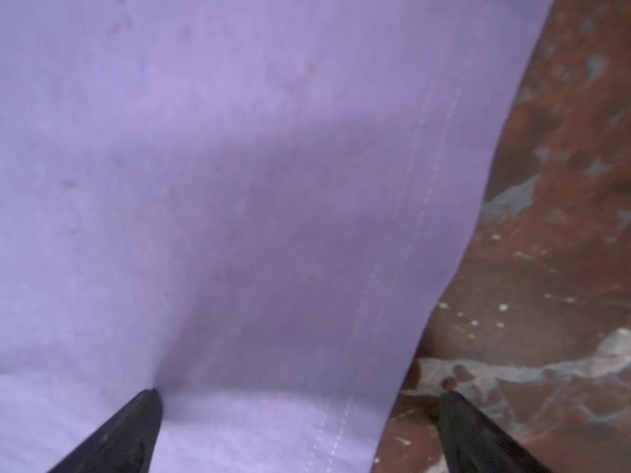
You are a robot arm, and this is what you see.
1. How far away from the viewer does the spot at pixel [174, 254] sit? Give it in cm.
~8.4 cm
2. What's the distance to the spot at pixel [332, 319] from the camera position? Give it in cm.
~9.0 cm
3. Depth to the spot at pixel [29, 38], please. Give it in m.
~0.067 m
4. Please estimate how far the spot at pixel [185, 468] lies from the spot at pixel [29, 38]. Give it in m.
~0.134 m
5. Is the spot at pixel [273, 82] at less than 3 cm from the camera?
nope
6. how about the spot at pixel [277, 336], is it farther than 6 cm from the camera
yep
